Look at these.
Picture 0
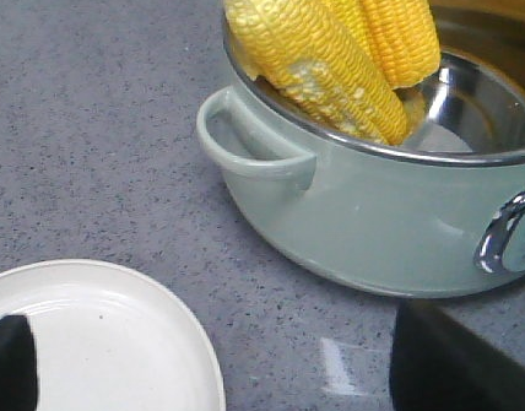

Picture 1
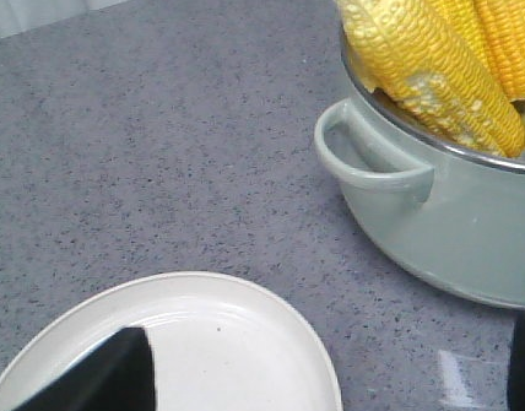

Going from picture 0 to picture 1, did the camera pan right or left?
left
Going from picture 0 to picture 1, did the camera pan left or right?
left
